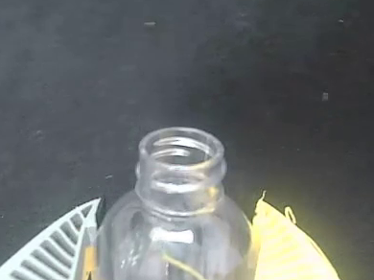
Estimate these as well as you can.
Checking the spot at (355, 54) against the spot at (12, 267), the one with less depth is the spot at (12, 267).
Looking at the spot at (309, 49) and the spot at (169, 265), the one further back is the spot at (309, 49).
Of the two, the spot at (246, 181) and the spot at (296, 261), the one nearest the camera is the spot at (296, 261).
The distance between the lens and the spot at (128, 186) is 7.0 inches.
